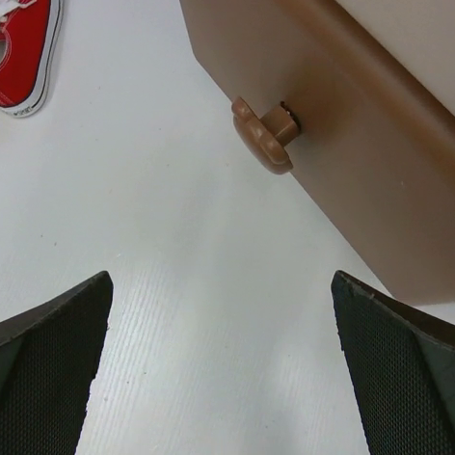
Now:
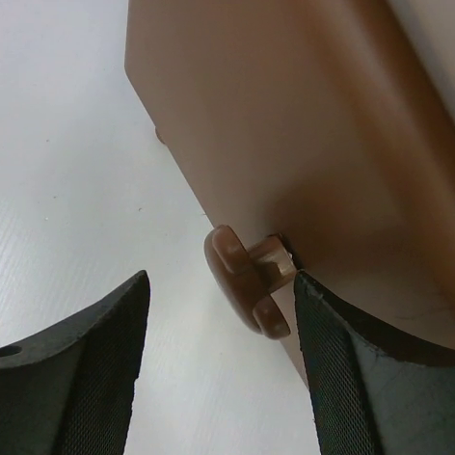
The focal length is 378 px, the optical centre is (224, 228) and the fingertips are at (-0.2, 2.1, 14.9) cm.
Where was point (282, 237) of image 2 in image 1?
[285, 105]
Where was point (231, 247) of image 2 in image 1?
[241, 108]
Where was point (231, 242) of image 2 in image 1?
[241, 105]
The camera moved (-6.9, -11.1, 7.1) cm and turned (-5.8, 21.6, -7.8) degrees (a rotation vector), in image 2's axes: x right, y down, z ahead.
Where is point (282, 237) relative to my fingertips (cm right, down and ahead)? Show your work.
Same point in image 1: (285, 105)
Lens distortion: small
Without the rotation = (285, 105) rotated by (5.8, -21.6, 7.8) degrees = (160, 60)
Parallax in y = 60 - 237 = -177 px
Pixels from centre = 60 - 228 = -168 px
Depth = (focal length * move down - pixels from centre * move ahead) / parallax = (378 * (-11.1) - (-168) * 7.1) / (-177) = (-4195.8 - (-1192.8)) / (-177) = -3003 / (-177) = 17.0 cm
Right of the camera = (x - centre x) * depth / focal length = (282 - 224) * 17.0 / 378 = 2.6 cm
Down from the camera = (y - centre y) * depth / focal length = (237 - 228) * 17.0 / 378 = 0.4 cm
Offset = (right, down, depth) - fingertips = (2.6, 0.4, 17.0) - (-0.2, 2.1, 14.9) = (2.8, -1.7, 2.1) cm
Would the fingertips close on that exact spot? no
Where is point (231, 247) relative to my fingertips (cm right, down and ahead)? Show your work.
Same point in image 1: (241, 108)
Lens distortion: small
Without the rotation = (241, 108) rotated by (5.8, -21.6, 7.8) degrees = (113, 50)
Parallax in y = 50 - 247 = -197 px
Pixels from centre = 50 - 228 = -178 px
Depth = (focal length * move down - pixels from centre * move ahead) / parallax = (378 * (-11.1) - (-178) * 7.1) / (-197) = (-4195.8 - (-1263.8)) / (-197) = -2932 / (-197) = 14.9 cm
Right of the camera = (x - centre x) * depth / focal length = (231 - 224) * 14.9 / 378 = 0.3 cm
Down from the camera = (y - centre y) * depth / focal length = (247 - 228) * 14.9 / 378 = 0.7 cm
Offset = (right, down, depth) - fingertips = (0.3, 0.7, 14.9) - (-0.2, 2.1, 14.9) = (0.5, -1.4, 0.0) cm
Would the fingertips close on that exact spot? maybe
